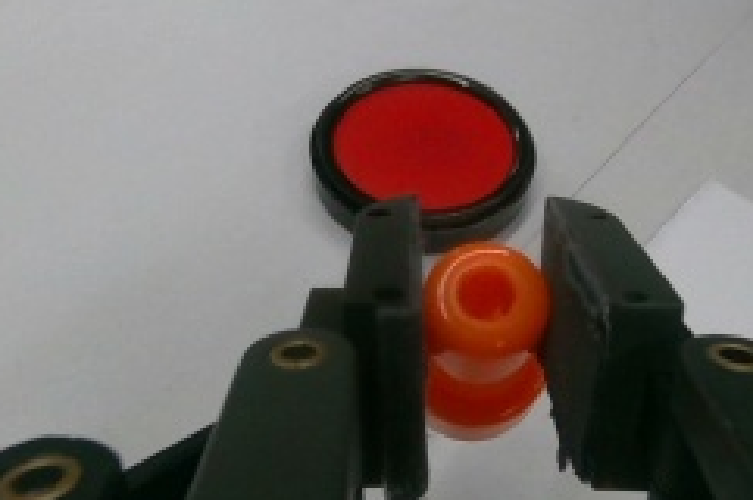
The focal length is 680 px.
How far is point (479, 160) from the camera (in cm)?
20.4
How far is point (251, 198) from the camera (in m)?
0.205
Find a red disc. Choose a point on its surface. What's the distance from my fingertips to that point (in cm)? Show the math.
Where the fingertips would meet: at (464, 289), depth ≈ 10.8 cm
Red disc: at (423, 145), depth ≈ 20.7 cm
Forward = object depth − fingertip depth = 20.7 − 10.8 = 9.9 cm
Right of the fingertips ≈ -0.8 cm
Down from the fingertips ≈ -4.8 cm
Distance = √(forward² + right² + down²) = √(9.9² + (-0.8)² + (-4.8)²) = 11.0 cm
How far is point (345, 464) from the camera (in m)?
0.061
